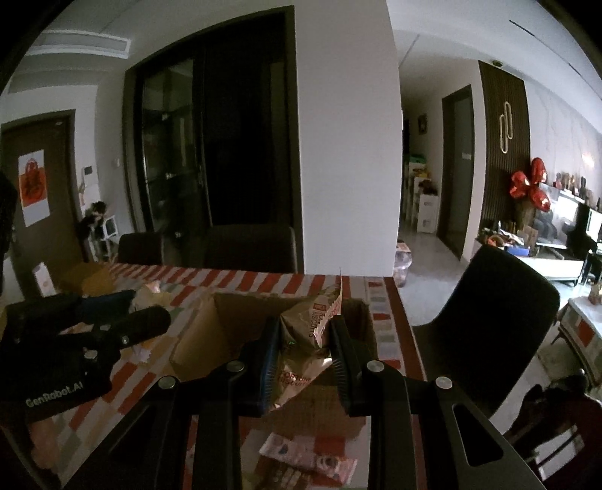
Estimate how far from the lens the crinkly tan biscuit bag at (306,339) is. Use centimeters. 10.6 cm, roughly.
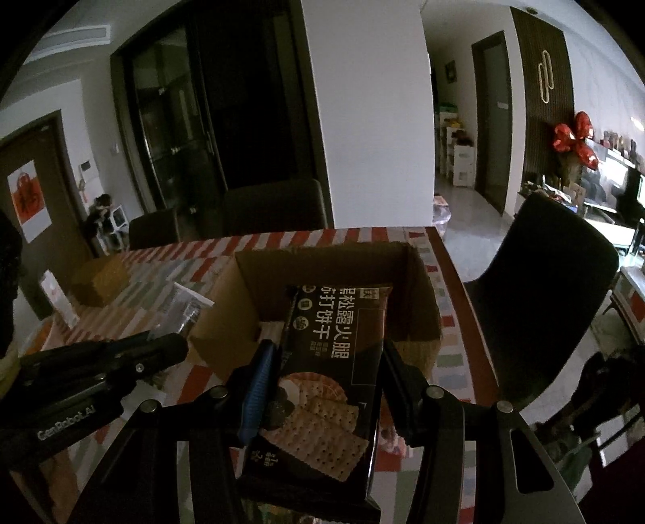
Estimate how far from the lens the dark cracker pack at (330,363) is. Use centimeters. 10.1 cm, roughly.
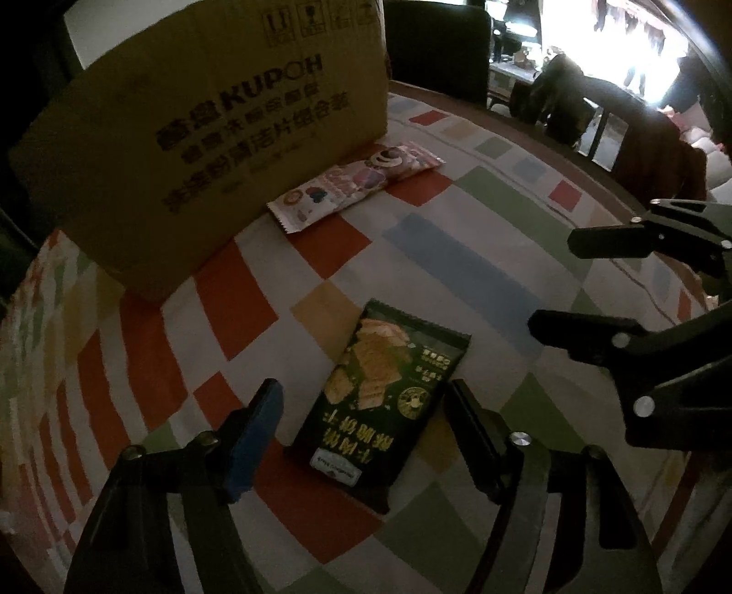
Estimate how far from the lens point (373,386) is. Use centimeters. 11.5 cm, roughly.
